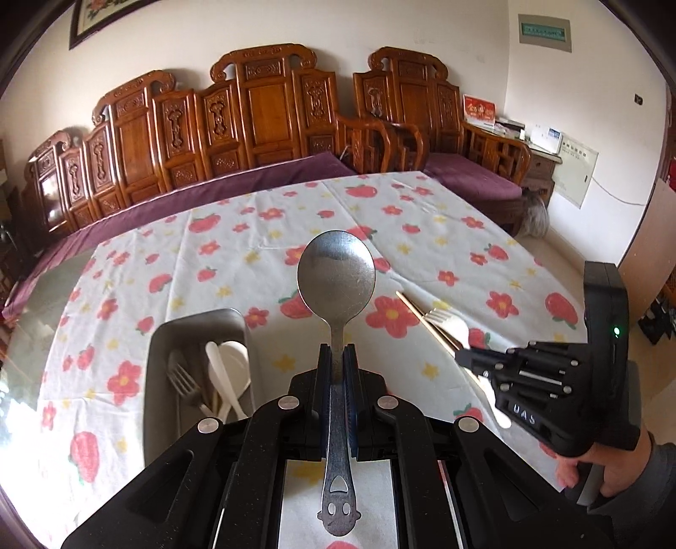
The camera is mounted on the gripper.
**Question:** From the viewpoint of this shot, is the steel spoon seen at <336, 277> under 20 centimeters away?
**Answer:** yes

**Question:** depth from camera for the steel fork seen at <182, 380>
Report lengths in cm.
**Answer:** 25

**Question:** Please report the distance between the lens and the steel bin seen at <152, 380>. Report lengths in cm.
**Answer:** 21

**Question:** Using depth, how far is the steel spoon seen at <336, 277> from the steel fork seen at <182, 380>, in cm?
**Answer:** 24

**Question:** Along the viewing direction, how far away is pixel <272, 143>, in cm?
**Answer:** 110

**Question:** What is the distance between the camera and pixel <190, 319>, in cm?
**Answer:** 27

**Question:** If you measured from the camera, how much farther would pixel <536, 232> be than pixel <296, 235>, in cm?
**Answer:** 90

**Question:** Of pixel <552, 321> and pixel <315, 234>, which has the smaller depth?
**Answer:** pixel <552, 321>

